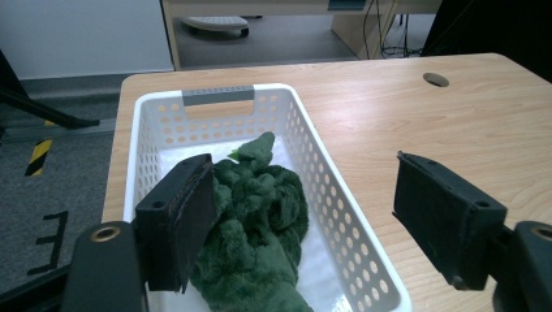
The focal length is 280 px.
distance from camera to point <229, 286> in centimetres? Reply in plain English.
=> I'd estimate 18.3 cm.
Between point <508, 269> and point <261, 272>, what's the distance in centimetres? Reply in plain English.
=> Around 15.1 cm, point to point.
Locate any table and estimate the distance from the camera (centimetres). Don't guess: give "not visible" if it isn't shown.
=> <455, 117>, 45.2 cm
Check whether the camera can see a white basket. Yes or no?
=> Yes.
Check whether the distance from the camera to the crumpled green cloth is below 11 cm. Yes or no? Don't guess: give "not visible" if it isn't shown.
=> No.
